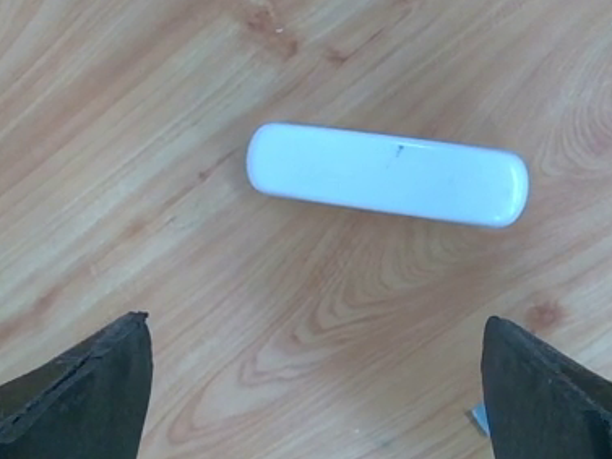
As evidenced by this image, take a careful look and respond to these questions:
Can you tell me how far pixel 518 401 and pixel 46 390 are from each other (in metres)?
0.077

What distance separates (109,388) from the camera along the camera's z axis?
119 millimetres

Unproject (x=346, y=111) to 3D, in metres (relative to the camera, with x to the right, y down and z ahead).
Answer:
(0.017, -0.050, 0.301)

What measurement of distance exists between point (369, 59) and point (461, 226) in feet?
0.266

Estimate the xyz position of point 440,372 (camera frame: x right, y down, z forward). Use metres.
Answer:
(0.059, 0.062, 0.303)

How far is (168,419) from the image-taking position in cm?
31.6

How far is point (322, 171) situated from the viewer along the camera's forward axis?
0.860 feet

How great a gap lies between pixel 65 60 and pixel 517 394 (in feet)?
0.848

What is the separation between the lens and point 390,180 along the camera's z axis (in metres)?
0.256

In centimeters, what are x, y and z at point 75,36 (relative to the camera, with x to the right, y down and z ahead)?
(-10.0, -8.4, 31.0)

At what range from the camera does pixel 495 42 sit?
293 millimetres

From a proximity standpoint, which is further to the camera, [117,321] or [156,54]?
[156,54]

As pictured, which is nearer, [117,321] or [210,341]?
[117,321]

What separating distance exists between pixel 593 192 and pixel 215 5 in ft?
0.588

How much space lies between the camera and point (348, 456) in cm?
30.9

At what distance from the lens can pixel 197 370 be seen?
1.029 feet

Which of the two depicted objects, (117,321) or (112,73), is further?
(112,73)

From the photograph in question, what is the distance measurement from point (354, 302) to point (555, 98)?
0.121m

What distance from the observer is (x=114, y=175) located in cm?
31.2

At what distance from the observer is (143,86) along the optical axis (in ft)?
1.012

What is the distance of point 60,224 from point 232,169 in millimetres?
82
